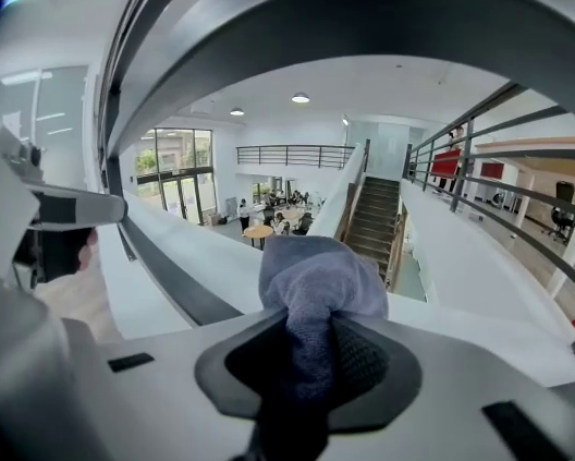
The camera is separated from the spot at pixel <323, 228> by 282.0 centimetres.
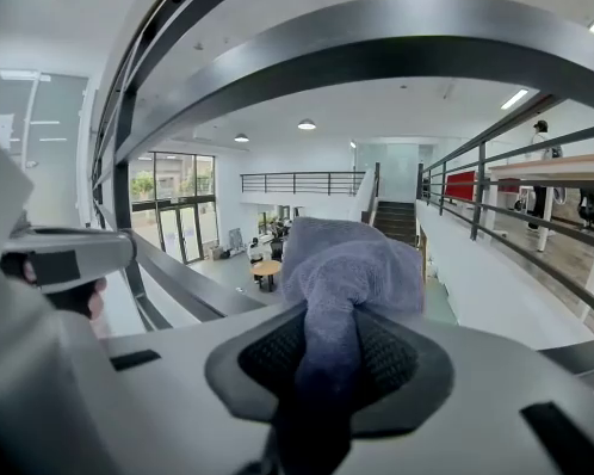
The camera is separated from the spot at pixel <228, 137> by 687.5 centimetres.
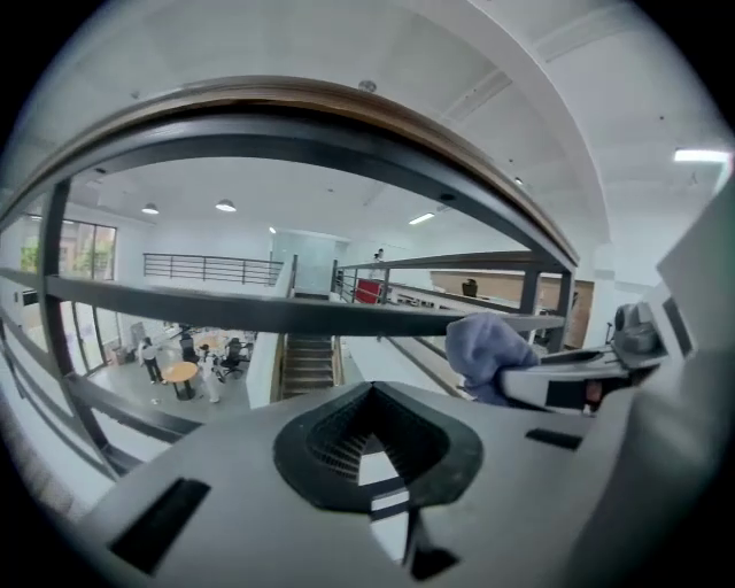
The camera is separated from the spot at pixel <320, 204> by 571.0 centimetres.
